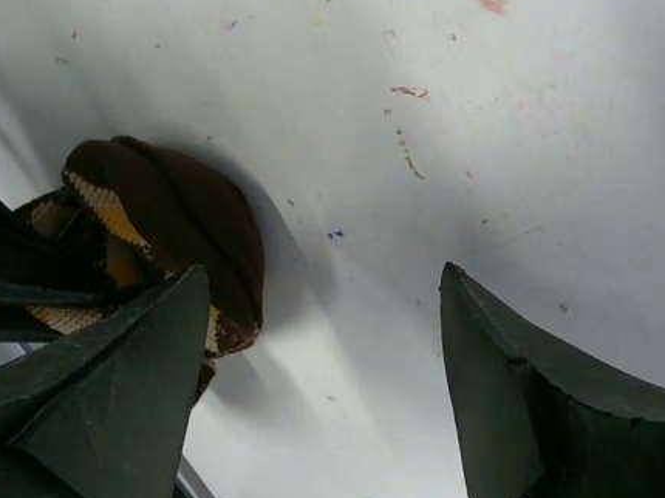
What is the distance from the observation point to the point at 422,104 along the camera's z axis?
0.439 feet

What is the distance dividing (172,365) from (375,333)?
79mm

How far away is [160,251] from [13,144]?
116 millimetres

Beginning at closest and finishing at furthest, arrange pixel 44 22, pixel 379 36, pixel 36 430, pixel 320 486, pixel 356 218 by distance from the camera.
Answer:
pixel 36 430 < pixel 379 36 < pixel 356 218 < pixel 44 22 < pixel 320 486

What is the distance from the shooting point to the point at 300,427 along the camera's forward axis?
0.25 m

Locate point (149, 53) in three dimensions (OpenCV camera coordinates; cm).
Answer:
(-5.3, -5.6, 17.2)

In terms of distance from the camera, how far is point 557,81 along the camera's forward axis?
0.12 m

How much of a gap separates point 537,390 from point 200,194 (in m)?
0.12

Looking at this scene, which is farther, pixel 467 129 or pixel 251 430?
pixel 251 430

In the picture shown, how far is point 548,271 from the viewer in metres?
0.14

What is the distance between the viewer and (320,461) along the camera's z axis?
25.2 cm

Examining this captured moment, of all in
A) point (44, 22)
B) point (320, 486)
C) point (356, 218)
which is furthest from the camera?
point (320, 486)

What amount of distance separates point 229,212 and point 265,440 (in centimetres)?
13.0

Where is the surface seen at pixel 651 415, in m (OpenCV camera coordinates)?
(0.033, 0.017, 0.063)

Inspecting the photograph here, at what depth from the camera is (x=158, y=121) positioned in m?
0.19

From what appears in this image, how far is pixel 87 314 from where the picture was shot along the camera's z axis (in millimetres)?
198

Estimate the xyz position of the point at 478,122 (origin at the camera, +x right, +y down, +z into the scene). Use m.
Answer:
(0.032, -0.027, 0.129)

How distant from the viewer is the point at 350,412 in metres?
0.22

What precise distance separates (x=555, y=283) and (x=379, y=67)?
0.212 ft

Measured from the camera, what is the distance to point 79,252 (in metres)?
0.21

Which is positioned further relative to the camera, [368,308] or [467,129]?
[368,308]

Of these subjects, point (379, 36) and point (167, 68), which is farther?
point (167, 68)

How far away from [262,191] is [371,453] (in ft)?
0.36
